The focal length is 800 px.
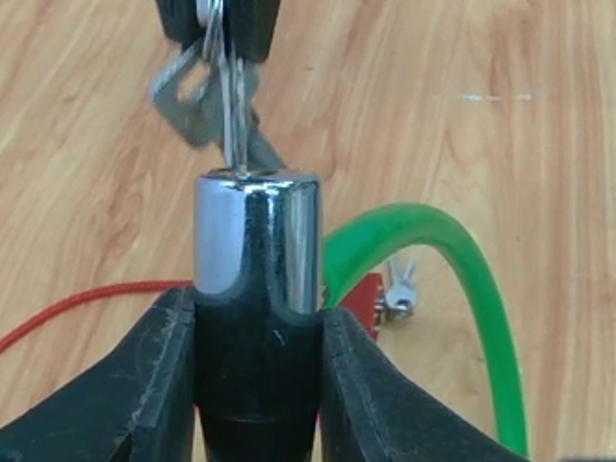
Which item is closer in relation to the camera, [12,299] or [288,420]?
[288,420]

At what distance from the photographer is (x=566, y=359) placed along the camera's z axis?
0.367 metres

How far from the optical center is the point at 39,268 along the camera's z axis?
451 millimetres

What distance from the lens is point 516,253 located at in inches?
15.92

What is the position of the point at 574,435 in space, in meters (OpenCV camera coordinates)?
(0.112, 0.087, 0.346)

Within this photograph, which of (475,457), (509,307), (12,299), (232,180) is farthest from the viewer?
(12,299)

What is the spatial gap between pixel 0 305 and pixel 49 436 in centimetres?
38.7

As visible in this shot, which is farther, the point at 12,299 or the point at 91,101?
the point at 91,101

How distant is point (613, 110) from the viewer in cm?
44.9

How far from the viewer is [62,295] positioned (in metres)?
0.438

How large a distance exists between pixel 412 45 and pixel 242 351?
0.413 m

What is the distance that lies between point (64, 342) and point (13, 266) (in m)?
0.067

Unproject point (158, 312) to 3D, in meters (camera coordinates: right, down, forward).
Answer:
(-0.025, 0.014, 0.132)

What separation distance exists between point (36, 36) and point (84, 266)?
229 millimetres

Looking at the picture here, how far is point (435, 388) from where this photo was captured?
1.211 feet

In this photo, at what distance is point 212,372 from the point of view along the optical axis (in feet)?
0.420

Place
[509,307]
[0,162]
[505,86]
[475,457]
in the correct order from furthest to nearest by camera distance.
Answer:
1. [0,162]
2. [505,86]
3. [509,307]
4. [475,457]

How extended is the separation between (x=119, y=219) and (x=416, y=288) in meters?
0.178

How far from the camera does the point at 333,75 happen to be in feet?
1.658

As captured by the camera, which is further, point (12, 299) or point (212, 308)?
point (12, 299)

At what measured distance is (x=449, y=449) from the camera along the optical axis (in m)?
0.082

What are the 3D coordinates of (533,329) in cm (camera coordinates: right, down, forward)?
(10.4, 4.6, 37.9)

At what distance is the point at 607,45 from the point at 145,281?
301mm
